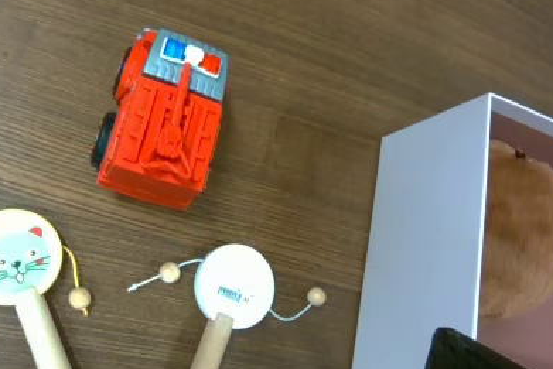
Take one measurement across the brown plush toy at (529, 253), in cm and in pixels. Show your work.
Physical span ≈ 8.5 cm
Opposite edges: (526, 309), (536, 161)
Span in the image = √((536 - 526)² + (309 - 161)²) = 148 px
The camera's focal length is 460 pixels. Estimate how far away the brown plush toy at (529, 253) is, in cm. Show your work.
Distance = focal length × physical span / span in the image = 460 × 8.5 / 148 = 26.4 cm
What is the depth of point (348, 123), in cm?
33.2
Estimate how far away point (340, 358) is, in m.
0.296
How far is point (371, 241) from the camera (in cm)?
31.7
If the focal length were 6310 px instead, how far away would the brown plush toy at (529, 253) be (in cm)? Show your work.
Distance = focal length × physical span / span in the image = 6310 × 8.5 / 148 = 362.4 cm
